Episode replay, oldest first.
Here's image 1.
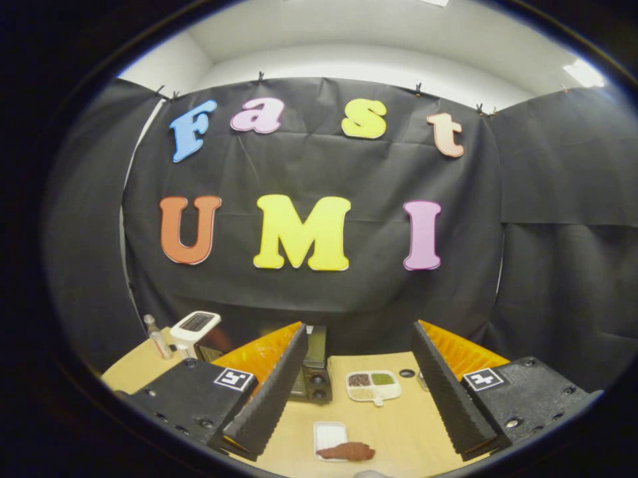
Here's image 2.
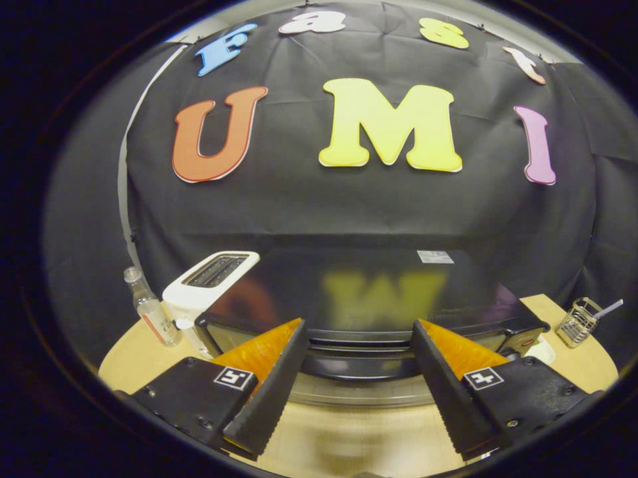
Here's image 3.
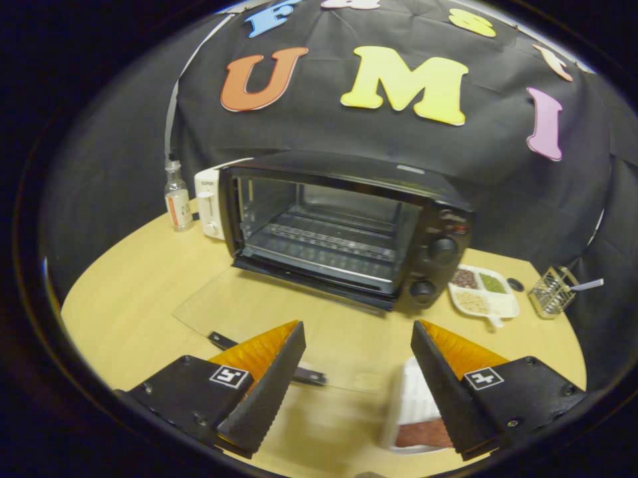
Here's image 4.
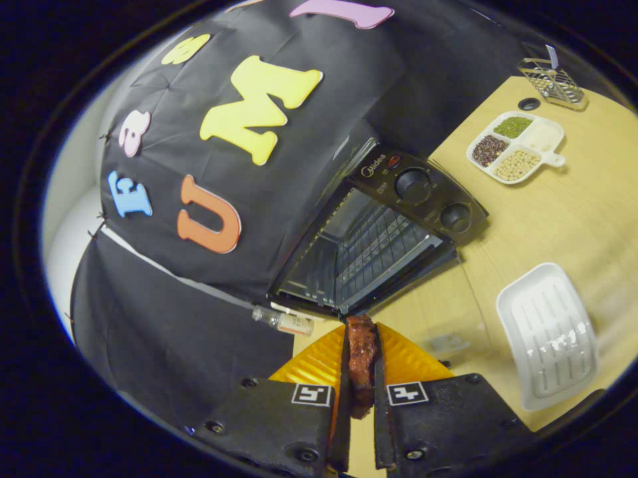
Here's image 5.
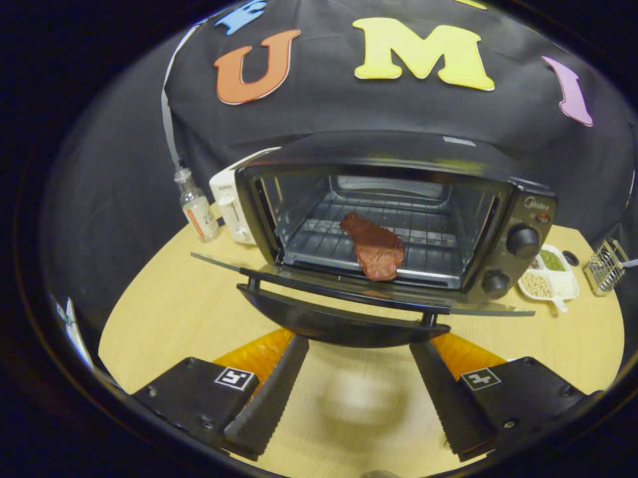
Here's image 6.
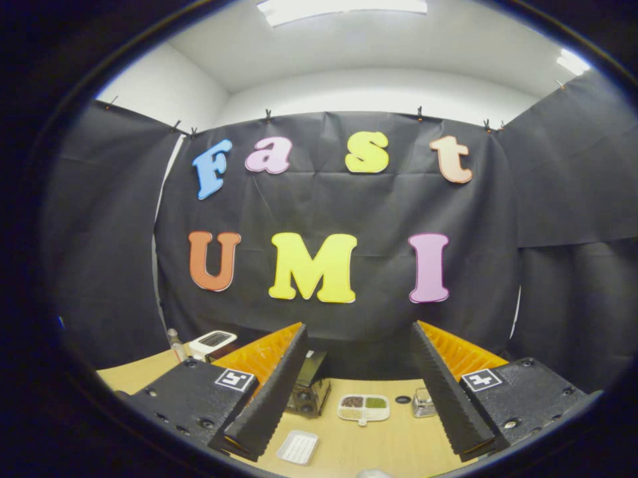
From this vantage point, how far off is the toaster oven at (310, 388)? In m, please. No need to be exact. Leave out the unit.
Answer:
0.42
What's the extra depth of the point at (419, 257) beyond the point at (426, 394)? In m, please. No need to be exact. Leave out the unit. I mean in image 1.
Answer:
0.34
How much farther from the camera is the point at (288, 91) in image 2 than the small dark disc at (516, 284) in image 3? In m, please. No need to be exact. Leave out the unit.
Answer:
0.11
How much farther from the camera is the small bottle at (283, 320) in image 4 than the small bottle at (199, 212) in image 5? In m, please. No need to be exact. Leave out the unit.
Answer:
0.16
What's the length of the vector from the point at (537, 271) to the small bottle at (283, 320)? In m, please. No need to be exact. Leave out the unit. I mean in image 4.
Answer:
0.61
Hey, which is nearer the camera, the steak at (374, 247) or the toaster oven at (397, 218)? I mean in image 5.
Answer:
steak
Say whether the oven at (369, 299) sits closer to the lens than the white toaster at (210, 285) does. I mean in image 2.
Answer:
yes
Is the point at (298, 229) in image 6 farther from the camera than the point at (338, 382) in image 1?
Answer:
yes
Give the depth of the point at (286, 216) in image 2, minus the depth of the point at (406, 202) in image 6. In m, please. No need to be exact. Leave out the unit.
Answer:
-0.28
